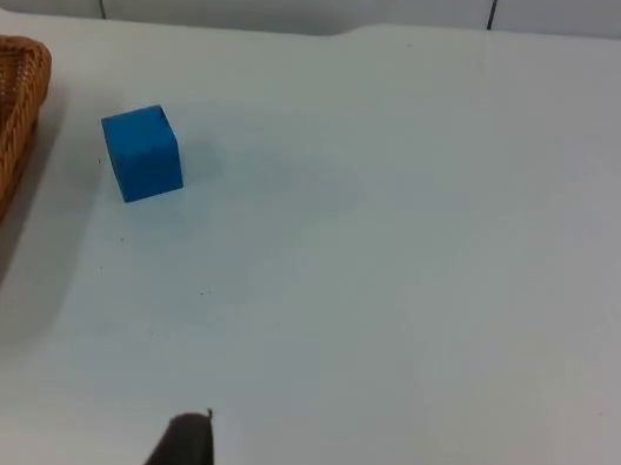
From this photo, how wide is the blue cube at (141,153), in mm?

52 millimeters or so.

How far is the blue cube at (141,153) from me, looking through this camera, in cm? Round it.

That's 53 centimeters.

